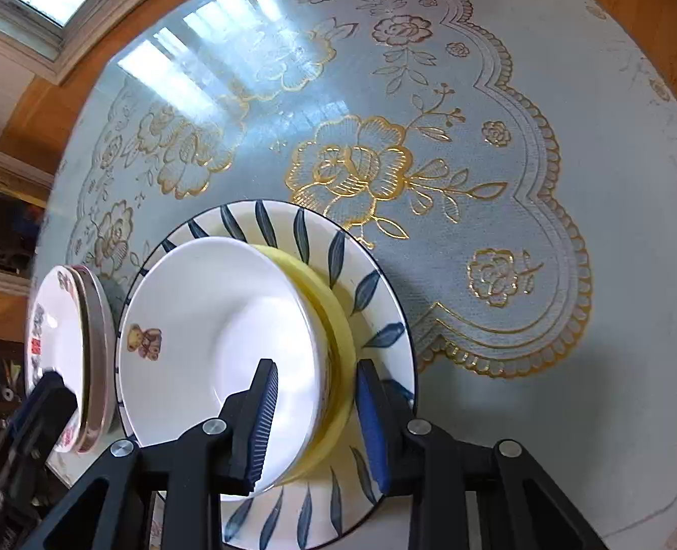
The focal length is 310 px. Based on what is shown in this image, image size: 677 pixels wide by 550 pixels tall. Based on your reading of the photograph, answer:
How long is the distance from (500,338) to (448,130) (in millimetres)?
132

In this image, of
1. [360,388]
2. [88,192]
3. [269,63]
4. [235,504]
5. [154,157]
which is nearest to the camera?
[360,388]

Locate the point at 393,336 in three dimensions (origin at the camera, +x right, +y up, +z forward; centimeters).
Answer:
(2.0, -2.3, 11.1)

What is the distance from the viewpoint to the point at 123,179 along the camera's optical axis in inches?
11.49

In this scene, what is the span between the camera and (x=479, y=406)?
0.141 meters

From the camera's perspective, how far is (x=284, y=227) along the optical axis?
5.62 inches

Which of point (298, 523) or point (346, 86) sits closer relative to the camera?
point (298, 523)

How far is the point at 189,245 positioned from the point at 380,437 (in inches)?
4.12

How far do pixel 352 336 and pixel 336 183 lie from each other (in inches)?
4.31

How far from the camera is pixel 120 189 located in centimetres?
28.8

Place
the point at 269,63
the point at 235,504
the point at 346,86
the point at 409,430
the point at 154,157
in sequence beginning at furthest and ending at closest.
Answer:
the point at 154,157 > the point at 269,63 > the point at 346,86 > the point at 235,504 > the point at 409,430

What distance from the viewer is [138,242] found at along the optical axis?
252 mm

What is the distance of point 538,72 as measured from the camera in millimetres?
163

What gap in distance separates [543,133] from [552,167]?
27mm

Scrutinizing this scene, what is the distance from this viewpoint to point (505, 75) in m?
0.172

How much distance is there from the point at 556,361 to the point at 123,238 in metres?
0.376

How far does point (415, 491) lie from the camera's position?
0.200 feet

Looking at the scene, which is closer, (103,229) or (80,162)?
(103,229)

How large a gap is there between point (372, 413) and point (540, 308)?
0.115m

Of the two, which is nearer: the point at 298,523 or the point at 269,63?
the point at 298,523

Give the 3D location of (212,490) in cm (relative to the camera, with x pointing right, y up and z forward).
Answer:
(-2.7, -4.8, 5.3)

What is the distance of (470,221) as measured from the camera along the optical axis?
0.536ft

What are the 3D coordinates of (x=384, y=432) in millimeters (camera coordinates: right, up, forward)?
(13, -43, 76)
